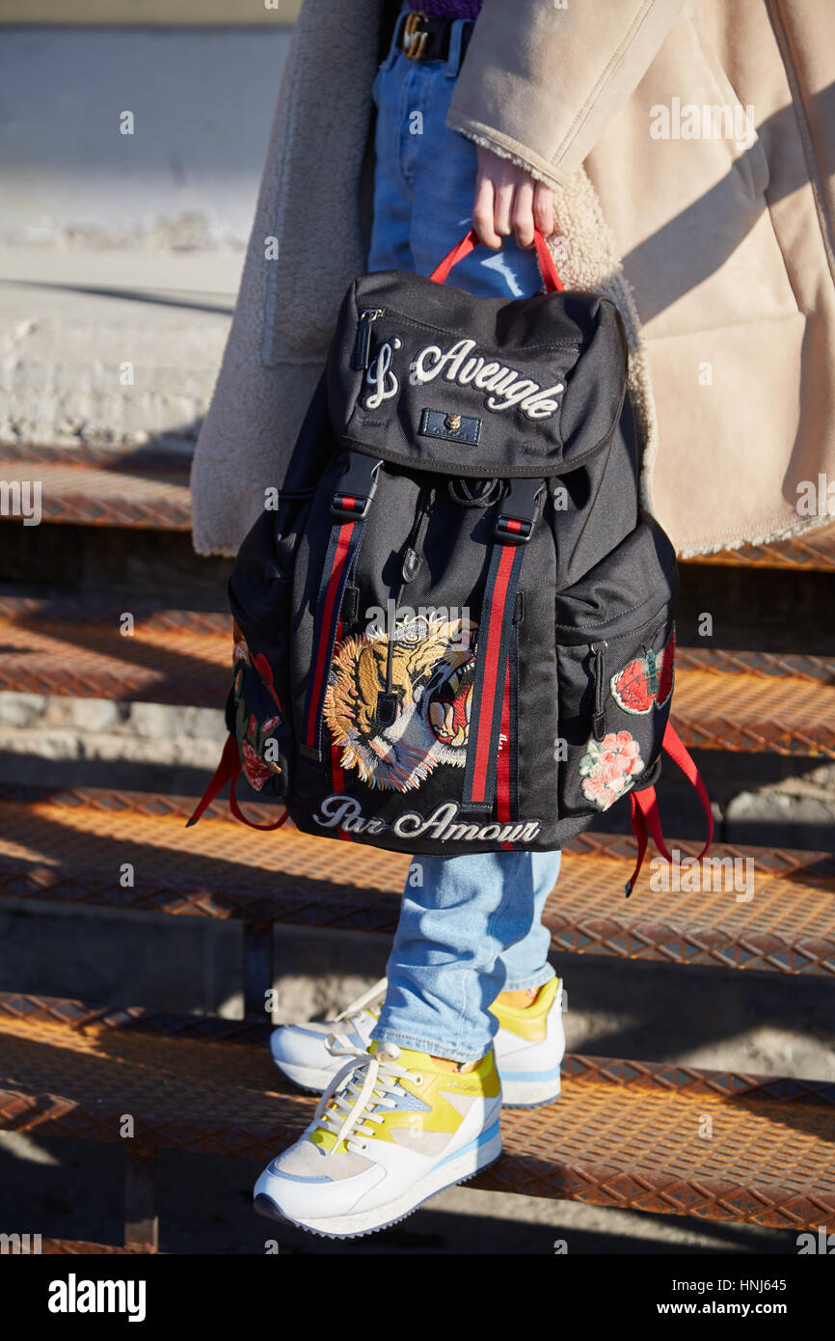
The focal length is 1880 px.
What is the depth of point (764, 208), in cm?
155.1
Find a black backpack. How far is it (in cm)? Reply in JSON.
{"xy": [457, 582], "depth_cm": 148.8}
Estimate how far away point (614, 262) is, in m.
1.549
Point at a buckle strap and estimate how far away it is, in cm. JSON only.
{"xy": [334, 584], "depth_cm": 150.1}
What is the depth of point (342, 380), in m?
1.523
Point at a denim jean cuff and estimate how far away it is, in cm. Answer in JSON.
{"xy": [429, 1045], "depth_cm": 165.2}
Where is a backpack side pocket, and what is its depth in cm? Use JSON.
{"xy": [615, 672], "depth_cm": 153.0}
